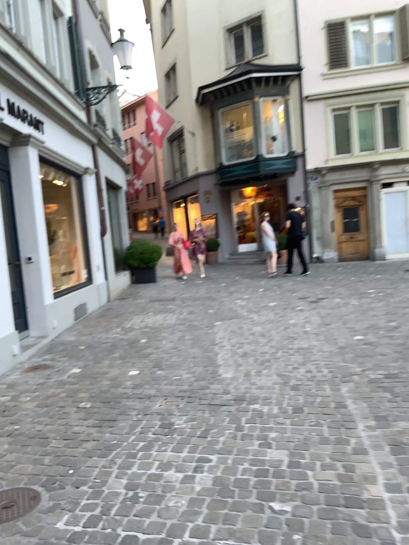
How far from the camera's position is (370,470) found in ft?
7.97

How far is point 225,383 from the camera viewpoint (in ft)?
12.7

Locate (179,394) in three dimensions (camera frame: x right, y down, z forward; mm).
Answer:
(-198, 1026, 3684)

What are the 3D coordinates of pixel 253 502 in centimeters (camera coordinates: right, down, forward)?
(24, 114, 220)

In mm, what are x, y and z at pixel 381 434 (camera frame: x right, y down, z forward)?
(1095, 1034, 2818)

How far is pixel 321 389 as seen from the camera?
3580 mm

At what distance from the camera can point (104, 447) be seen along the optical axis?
112 inches

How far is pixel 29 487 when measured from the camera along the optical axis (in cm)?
247

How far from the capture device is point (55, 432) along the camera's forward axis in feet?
10.2

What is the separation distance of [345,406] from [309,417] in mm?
322

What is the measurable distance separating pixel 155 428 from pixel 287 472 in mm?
1003

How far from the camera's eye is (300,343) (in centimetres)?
494

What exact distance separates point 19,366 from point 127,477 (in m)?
2.69

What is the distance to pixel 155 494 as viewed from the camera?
233 cm

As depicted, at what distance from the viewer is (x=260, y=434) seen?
9.50ft
